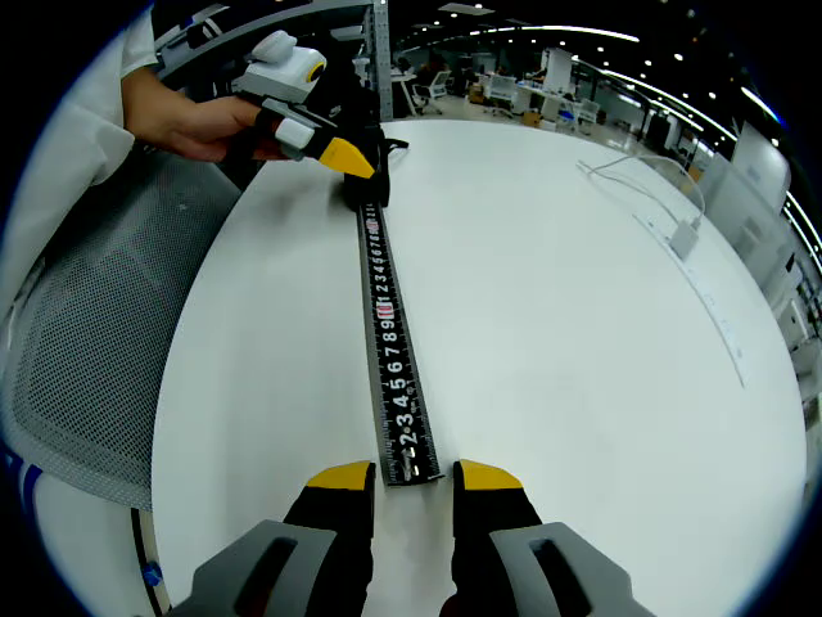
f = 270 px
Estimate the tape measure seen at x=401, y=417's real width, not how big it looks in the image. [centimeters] 2.6
